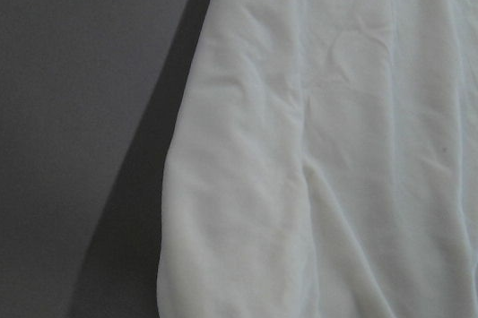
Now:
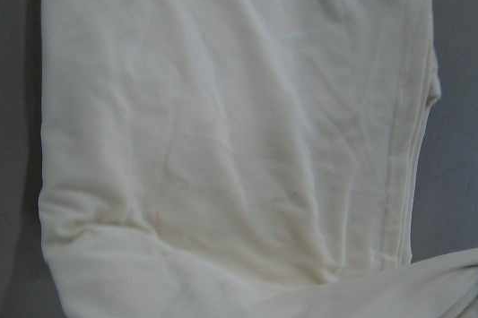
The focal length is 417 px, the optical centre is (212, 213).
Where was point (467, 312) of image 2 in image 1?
out of view
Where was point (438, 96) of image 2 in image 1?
out of view
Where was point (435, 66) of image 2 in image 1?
out of view
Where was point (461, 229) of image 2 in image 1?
out of view
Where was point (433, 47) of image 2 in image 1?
out of view
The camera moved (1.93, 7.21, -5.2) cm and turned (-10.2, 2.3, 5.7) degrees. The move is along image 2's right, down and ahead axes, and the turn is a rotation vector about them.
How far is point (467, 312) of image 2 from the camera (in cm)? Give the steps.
Match in image 1: out of view, so can't triangulate
Depth: about 27.4 cm
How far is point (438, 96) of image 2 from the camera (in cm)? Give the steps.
Match in image 1: out of view, so can't triangulate
Depth: about 35.1 cm
